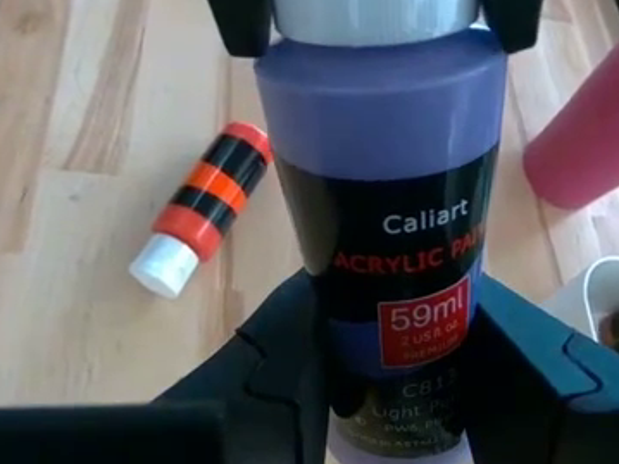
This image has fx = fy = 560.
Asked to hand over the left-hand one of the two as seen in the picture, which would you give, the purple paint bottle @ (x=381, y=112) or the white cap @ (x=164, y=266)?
the white cap
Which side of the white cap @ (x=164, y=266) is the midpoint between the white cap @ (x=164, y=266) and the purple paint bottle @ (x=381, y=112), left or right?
right
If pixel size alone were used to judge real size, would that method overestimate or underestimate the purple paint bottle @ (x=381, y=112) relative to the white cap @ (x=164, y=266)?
overestimate
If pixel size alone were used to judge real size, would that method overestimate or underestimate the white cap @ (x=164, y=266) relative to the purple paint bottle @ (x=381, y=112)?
underestimate
